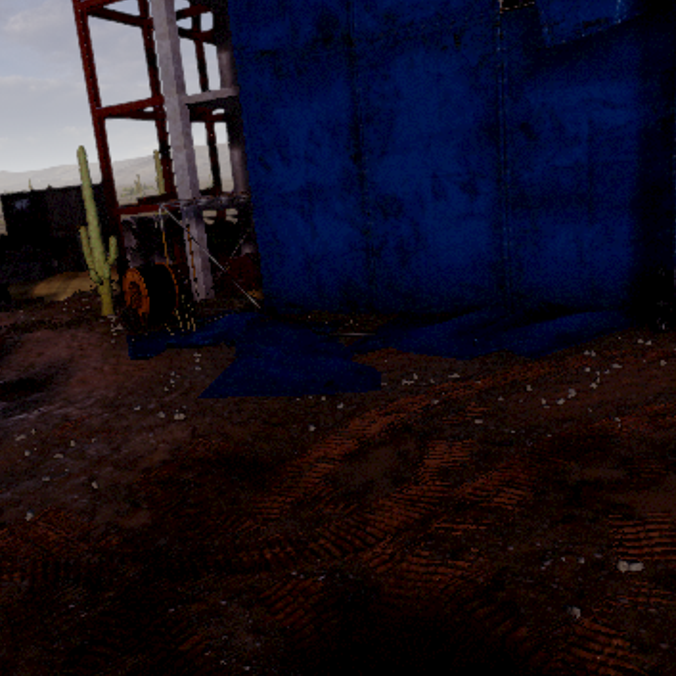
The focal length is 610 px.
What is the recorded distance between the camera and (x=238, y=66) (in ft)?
61.3

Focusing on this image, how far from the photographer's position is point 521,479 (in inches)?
354

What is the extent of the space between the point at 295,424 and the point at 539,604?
233 inches

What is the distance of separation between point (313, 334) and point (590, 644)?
11.8 meters

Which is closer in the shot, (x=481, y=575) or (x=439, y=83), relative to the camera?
(x=481, y=575)

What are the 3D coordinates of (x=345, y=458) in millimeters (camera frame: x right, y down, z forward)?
(89, 1931, 10126)

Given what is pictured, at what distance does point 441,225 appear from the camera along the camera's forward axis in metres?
17.7

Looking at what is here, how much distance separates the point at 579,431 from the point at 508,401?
1722 millimetres

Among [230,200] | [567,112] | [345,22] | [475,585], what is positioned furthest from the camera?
[230,200]

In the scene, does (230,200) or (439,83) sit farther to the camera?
(230,200)

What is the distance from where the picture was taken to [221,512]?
896 cm

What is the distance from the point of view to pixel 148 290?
19.1 m

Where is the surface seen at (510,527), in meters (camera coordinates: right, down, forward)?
(2.12, 2.34, 7.98)

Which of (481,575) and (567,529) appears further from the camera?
(567,529)

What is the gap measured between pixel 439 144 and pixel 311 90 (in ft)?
14.0

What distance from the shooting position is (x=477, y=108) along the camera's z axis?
16456 mm

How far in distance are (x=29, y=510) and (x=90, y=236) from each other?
15.1 meters

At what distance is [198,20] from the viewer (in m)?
29.6

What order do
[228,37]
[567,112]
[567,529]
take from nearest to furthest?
[567,529] < [567,112] < [228,37]

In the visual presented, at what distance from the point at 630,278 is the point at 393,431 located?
9057 mm

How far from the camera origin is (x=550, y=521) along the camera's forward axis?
26.4 feet

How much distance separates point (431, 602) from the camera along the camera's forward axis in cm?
686

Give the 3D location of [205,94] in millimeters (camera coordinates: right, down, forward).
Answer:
(-4883, -8943, 21659)
